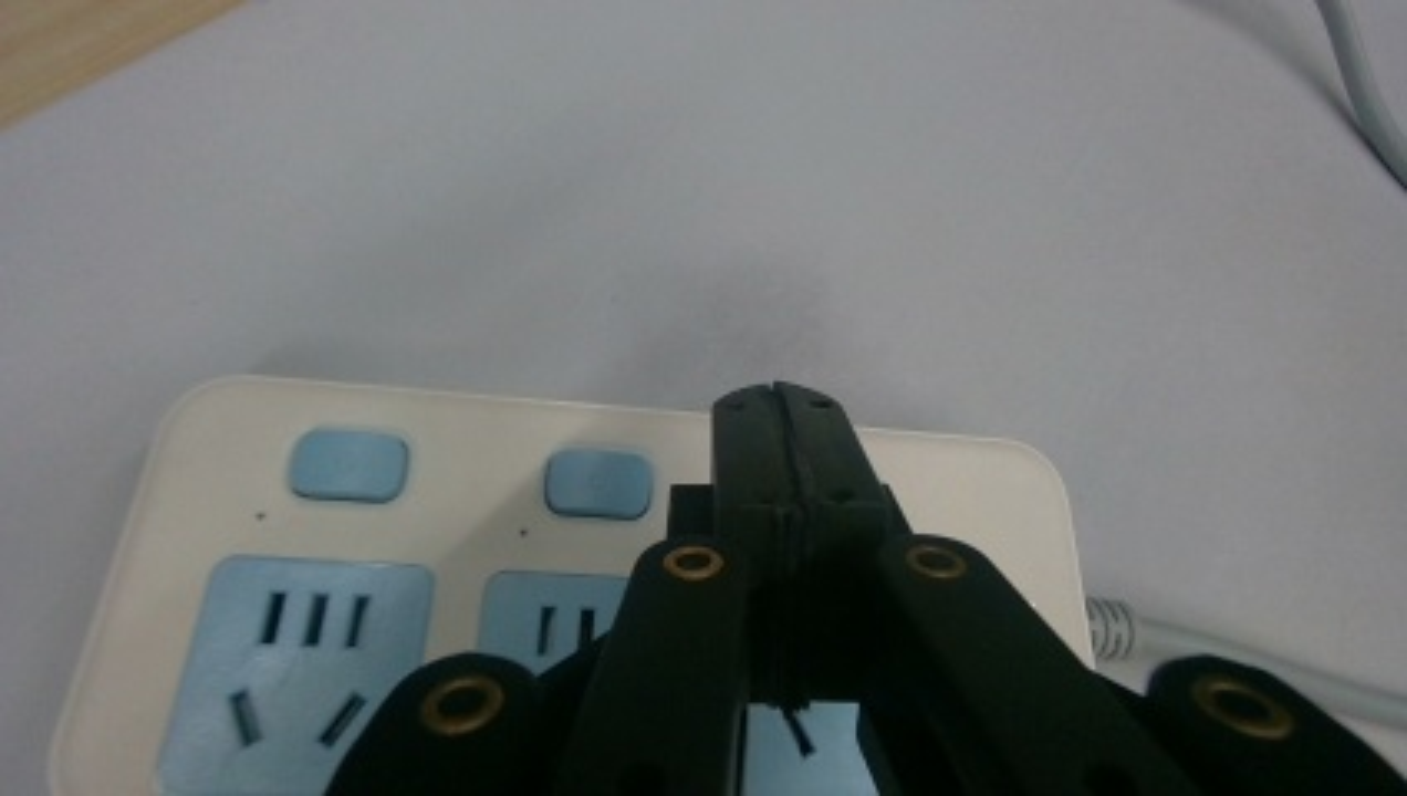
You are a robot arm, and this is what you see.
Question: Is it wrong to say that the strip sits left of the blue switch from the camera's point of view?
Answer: no

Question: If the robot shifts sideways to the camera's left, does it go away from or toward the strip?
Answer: toward

